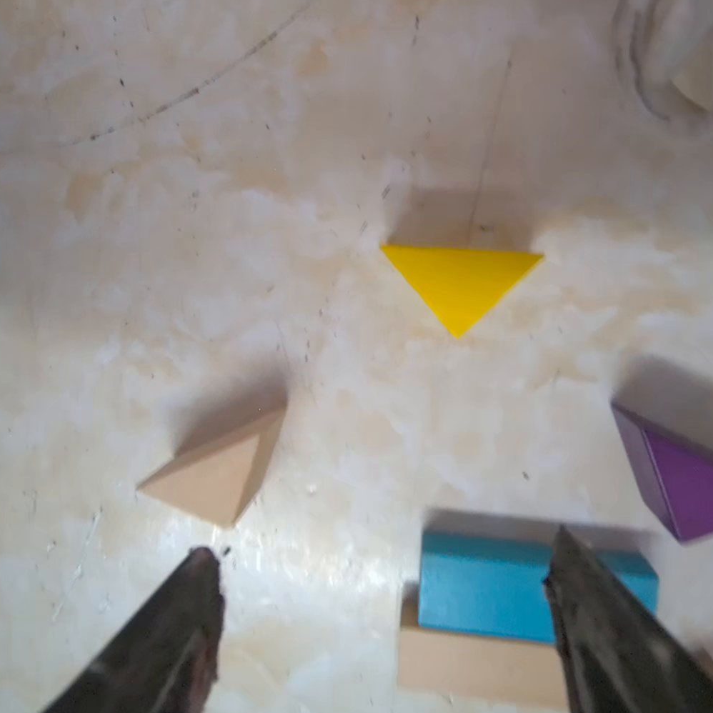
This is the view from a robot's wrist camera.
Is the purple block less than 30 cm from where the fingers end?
Yes.

